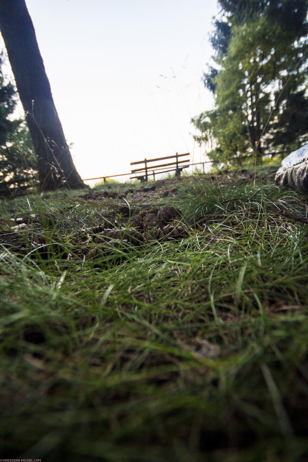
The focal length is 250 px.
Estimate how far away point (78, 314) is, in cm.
31.2
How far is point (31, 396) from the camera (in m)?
0.228
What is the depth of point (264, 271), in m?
0.342
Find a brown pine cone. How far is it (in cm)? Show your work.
Location: (119, 235)
Opposite edges: (96, 235), (142, 236)
Span in pixels = √((142 − 96)² + (236 − 235)²) = 46 px
True span ≈ 10.0 cm
Distance = focal length × true span / span in pixels = 250 × 10.0 / 46 = 54.3 cm
